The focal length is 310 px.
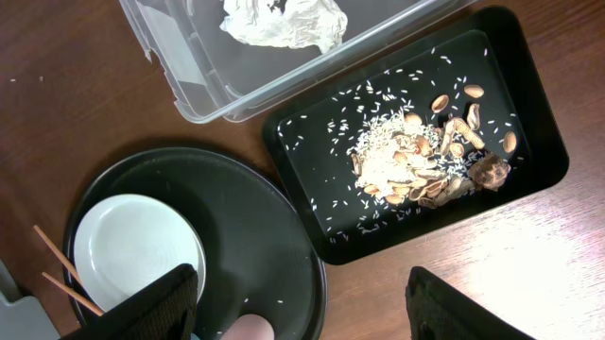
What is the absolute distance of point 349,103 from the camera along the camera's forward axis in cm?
35.1

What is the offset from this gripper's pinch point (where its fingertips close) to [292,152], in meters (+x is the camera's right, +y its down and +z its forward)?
(-0.008, -0.055, 0.274)

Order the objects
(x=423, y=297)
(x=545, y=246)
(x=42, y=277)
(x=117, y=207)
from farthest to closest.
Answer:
(x=42, y=277)
(x=117, y=207)
(x=545, y=246)
(x=423, y=297)

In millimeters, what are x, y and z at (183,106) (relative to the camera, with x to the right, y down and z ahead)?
(-103, -56, 273)

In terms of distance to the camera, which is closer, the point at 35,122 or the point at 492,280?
the point at 492,280

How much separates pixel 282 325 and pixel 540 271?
31.8cm

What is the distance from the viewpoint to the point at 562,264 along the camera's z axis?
1.133 feet

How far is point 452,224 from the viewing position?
1.104 ft

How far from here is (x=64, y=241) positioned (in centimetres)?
41.3

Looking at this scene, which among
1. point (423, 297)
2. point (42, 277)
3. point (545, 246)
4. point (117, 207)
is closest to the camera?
point (423, 297)

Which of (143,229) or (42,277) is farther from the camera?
(42,277)

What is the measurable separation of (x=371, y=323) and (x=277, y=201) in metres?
0.20

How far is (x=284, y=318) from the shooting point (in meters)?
0.40

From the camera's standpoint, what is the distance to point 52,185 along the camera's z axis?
42.6 centimetres

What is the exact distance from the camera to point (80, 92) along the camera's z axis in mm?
399

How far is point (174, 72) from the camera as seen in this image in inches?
11.08

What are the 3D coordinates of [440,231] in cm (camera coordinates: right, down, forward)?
(16.5, 7.4, 36.0)

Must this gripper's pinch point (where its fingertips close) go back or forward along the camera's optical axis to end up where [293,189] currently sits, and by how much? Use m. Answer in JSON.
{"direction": "forward", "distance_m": 0.272}

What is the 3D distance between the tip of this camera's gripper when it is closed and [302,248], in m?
0.30

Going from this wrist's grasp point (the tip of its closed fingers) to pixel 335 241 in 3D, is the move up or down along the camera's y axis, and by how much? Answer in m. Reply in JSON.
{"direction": "down", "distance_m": 0.054}

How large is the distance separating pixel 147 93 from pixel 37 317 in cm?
37.5

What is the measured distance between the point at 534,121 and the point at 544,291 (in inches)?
7.90

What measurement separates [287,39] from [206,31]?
0.326 feet

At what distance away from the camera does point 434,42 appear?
32.7cm

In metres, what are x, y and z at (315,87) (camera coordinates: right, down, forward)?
(0.018, -0.093, 0.349)

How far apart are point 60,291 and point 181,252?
21.4 centimetres

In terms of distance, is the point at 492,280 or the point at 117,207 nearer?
the point at 492,280
